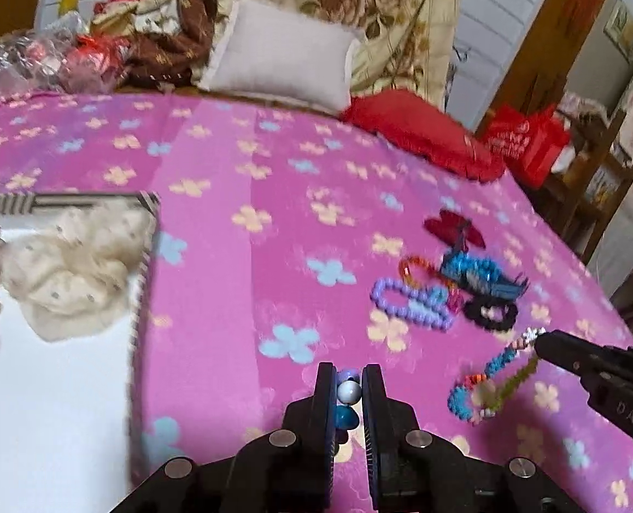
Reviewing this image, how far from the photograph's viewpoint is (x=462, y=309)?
1.034ft

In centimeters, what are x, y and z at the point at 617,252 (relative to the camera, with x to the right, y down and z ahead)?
(150.9, -7.4, 120.0)

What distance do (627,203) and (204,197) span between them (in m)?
1.76

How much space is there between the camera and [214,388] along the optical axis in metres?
0.19

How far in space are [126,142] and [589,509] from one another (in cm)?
66.8

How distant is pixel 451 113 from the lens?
3.971 ft

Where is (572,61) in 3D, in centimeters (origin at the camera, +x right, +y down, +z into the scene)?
(114.5, -97.1, 103.2)

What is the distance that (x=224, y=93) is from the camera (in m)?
0.76

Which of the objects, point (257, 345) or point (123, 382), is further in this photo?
point (257, 345)

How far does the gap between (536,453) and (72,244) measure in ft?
1.30

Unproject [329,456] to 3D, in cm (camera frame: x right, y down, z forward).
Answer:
(0.2, 4.7, 6.9)

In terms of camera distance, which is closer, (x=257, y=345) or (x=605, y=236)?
(x=257, y=345)

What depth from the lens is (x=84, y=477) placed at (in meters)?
0.12

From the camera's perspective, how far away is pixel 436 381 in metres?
0.24

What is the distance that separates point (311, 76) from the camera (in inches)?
31.83

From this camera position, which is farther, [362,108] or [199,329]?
[362,108]

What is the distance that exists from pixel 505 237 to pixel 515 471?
1.783 feet

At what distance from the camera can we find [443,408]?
0.22 meters

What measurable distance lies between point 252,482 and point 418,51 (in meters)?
1.14

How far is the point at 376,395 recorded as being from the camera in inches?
3.68

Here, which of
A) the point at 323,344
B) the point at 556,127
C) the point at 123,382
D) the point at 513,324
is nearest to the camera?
the point at 123,382

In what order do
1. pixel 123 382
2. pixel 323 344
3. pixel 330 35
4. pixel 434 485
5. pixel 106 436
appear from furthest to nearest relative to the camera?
pixel 330 35 > pixel 323 344 > pixel 123 382 > pixel 106 436 > pixel 434 485

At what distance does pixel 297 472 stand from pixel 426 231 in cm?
39.7
